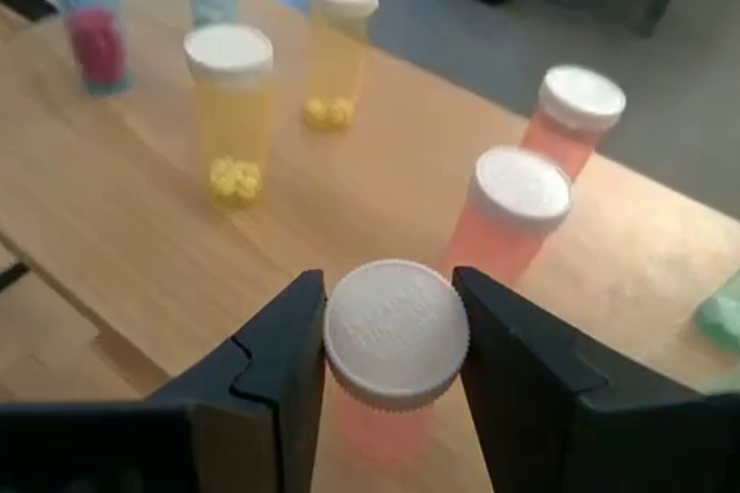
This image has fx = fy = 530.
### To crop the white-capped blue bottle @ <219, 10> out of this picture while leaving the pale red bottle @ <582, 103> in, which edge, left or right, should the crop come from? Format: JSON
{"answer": "left"}

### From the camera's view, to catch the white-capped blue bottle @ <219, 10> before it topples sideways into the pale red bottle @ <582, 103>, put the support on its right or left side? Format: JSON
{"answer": "right"}

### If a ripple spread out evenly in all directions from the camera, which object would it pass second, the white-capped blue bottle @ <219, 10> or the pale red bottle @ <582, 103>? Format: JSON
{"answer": "the white-capped blue bottle"}

